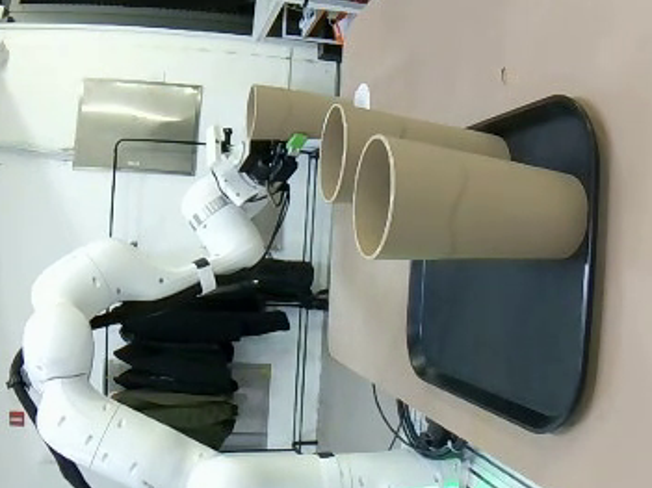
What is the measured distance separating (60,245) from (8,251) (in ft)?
1.128

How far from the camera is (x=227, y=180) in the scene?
113.2 centimetres

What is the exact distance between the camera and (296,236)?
14.468 feet

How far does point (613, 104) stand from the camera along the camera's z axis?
0.451 meters

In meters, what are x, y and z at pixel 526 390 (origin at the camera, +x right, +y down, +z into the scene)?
(0.167, 0.120, 0.533)

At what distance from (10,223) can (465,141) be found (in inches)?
155.67

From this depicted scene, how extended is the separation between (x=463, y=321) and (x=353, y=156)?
22.6 centimetres

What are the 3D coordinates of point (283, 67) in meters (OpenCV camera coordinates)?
(-0.279, -1.165, 4.335)

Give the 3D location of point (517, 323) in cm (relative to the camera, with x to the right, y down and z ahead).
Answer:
(16.5, 6.7, 56.0)

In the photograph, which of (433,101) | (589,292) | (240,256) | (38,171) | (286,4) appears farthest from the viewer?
(38,171)

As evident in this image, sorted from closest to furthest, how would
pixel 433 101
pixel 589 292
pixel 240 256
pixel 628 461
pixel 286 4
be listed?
1. pixel 628 461
2. pixel 589 292
3. pixel 433 101
4. pixel 240 256
5. pixel 286 4

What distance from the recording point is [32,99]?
391.8 centimetres

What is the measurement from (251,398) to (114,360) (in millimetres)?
922

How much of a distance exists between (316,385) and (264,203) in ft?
10.803

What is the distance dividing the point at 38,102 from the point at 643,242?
4.152 m

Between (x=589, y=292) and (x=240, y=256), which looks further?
(x=240, y=256)

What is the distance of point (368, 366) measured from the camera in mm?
955

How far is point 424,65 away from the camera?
2.667 ft

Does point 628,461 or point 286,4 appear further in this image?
point 286,4

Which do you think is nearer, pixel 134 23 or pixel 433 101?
pixel 433 101

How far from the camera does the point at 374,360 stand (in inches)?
36.70

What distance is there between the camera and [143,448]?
0.910m

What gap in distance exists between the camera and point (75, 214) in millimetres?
4040
